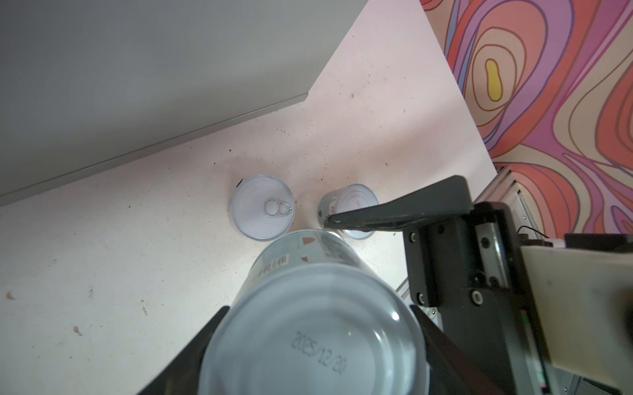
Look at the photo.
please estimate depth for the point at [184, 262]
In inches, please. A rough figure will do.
11 inches
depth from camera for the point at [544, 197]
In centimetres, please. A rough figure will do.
57 centimetres
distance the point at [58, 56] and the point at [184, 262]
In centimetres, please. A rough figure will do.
22 centimetres
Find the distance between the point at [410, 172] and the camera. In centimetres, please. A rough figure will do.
45 centimetres
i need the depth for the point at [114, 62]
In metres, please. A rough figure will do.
0.14 metres
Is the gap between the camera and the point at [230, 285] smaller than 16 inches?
Yes
